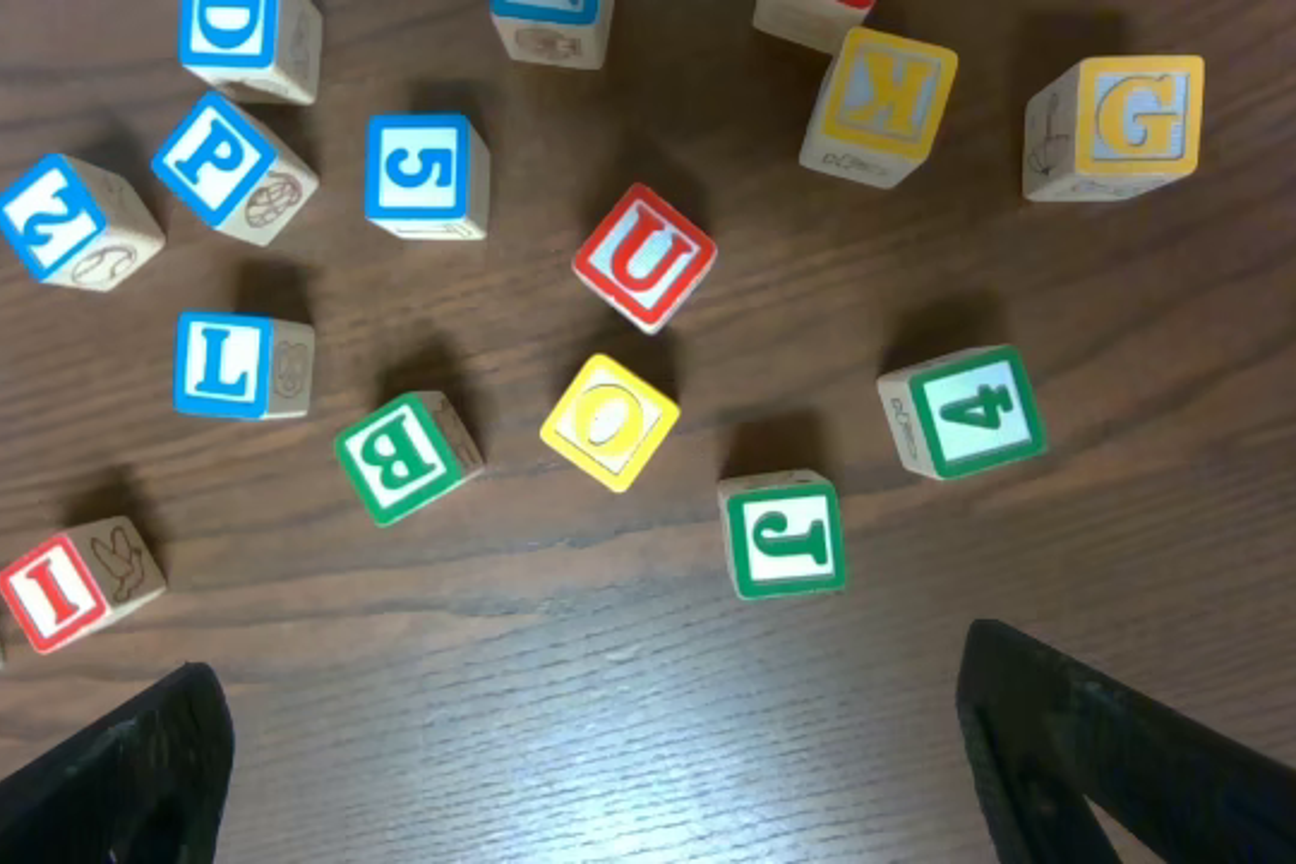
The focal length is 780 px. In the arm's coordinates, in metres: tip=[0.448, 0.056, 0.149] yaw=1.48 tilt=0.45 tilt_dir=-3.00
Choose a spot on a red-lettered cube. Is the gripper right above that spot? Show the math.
Red-lettered cube: pixel (642, 262)
Going straight down, the gripper lands at: (624, 539)
Gap right in the image ~ 0.006 m
Gap up in the image ~ 0.082 m
Image right, in the arm's axes = (cos(yaw), sin(yaw)) = (cos(1.48), sin(1.48)) = (0.091, 0.996)
Image up, in the arm's axes = (-sin(yaw), cos(yaw)) = (-0.996, 0.091)
Move = gap right * image right + gap up * image up = 0.006 * (0.091, 0.996) + 0.082 * (-0.996, 0.091) = (-0.081, 0.013) m
Target = tip + move = (0.448, 0.056) + (-0.081, 0.013) = (0.367, 0.069) m
Distance to move = sqrt((-0.081)**2 + 0.013**2) = 0.082 m
Lined up (within 0.02 m)? 0.082 >= 0.02, so no
